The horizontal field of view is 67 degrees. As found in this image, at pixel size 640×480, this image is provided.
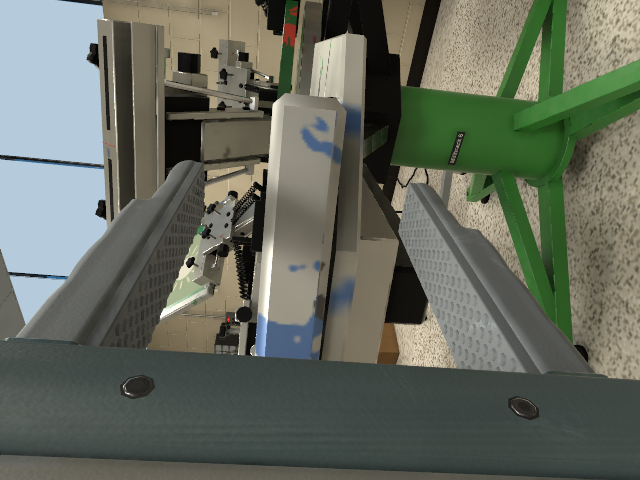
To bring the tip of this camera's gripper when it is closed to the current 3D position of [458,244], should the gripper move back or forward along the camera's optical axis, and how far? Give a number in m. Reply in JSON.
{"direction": "back", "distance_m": 0.055}

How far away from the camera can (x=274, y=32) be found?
161.3 cm

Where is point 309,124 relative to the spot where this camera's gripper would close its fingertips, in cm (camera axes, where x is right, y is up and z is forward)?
(0.2, 3.1, -0.2)

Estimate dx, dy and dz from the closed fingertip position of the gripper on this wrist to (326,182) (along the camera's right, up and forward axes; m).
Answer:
(0.009, 0.008, 0.005)

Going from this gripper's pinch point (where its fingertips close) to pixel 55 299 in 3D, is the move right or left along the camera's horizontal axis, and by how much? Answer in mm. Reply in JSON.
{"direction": "left", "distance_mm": 50}

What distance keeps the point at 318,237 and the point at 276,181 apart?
3.1 centimetres

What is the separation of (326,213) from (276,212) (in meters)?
0.02

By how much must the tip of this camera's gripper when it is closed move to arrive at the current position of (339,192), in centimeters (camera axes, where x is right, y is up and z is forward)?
(1.6, 0.6, 3.6)

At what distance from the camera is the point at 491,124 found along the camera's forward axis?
1453 millimetres

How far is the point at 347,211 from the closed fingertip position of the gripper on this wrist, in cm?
3.9

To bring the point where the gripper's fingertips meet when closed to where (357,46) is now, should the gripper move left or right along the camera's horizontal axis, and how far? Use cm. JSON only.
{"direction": "right", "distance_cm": 2.7}

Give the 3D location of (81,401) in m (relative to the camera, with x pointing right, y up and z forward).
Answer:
(-0.033, -0.022, 0.066)

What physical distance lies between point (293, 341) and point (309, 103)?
11.1 centimetres

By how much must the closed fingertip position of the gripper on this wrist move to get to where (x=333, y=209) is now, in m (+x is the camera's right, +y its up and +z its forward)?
(0.012, -0.004, 0.012)

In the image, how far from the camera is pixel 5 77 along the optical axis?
3.57 metres

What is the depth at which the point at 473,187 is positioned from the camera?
6.803ft

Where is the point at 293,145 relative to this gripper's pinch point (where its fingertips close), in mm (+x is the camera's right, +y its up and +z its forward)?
(-5, 23, 0)

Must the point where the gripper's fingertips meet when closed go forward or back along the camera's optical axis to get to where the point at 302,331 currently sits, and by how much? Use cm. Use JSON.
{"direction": "forward", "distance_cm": 2.4}

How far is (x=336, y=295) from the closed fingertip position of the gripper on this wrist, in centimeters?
6.0

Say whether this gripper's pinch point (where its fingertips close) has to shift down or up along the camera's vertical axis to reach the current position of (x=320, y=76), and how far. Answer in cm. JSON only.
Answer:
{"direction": "up", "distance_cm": 13.3}
